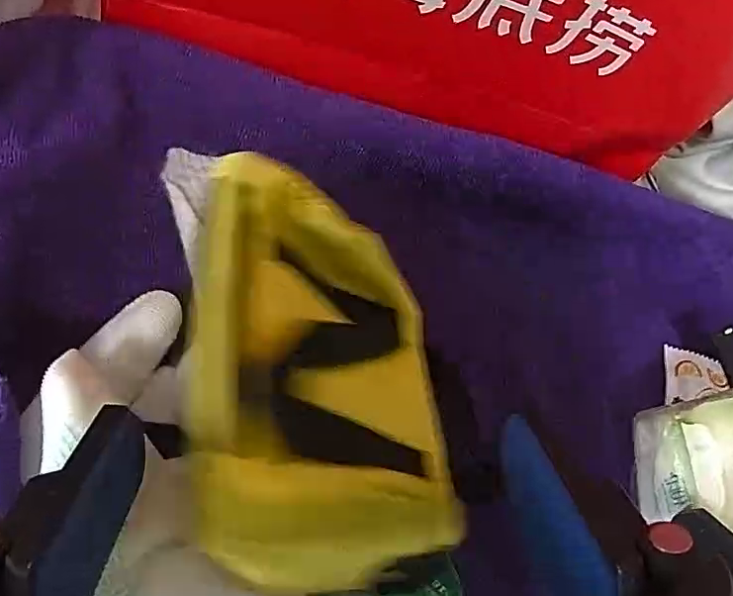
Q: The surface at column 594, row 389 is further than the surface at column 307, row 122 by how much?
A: My estimate is 40 millimeters.
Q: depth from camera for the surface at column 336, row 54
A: Around 174 millimeters.
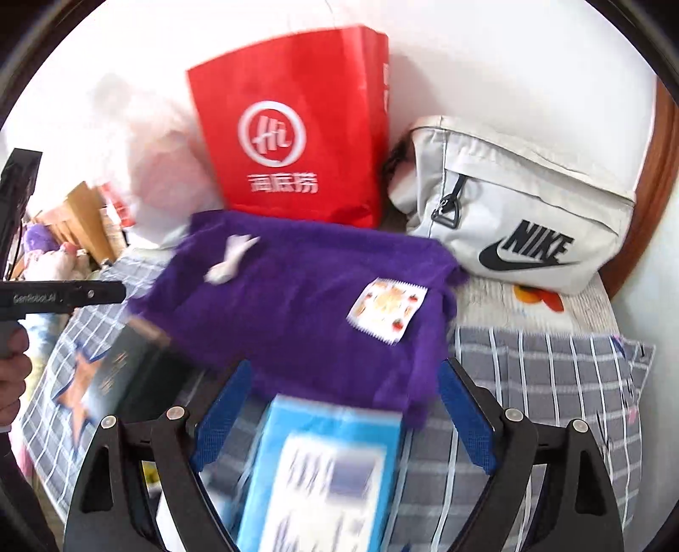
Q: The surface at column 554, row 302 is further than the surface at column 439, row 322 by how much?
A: My estimate is 39 millimeters.
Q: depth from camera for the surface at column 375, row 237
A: Around 307 millimeters.
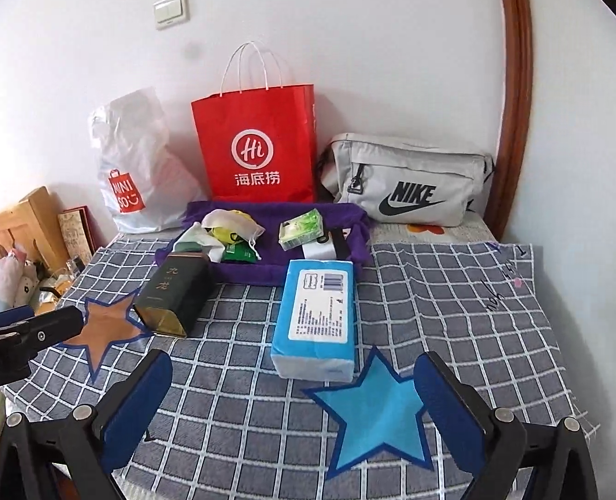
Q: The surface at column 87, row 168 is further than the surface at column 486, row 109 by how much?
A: My estimate is 135 millimeters.
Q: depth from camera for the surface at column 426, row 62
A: Around 499 millimeters.
